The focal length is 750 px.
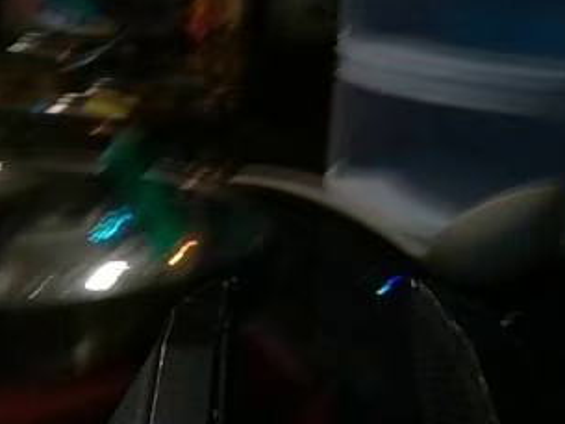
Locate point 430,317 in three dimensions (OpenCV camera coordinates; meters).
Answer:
(0.020, 0.014, 0.102)

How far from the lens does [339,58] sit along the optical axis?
0.548m

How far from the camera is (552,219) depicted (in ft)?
1.342

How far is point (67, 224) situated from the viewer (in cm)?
27.4

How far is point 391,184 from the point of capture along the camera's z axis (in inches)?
21.04

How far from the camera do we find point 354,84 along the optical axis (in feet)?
1.736

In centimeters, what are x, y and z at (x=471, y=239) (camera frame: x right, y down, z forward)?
(10.3, 1.5, 41.4)

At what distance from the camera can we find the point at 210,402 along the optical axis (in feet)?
0.265

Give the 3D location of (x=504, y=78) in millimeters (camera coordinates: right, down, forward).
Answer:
(132, -79, 447)

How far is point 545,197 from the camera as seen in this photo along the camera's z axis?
15.92 inches

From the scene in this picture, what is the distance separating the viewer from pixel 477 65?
0.455m

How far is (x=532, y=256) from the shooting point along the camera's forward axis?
0.414m
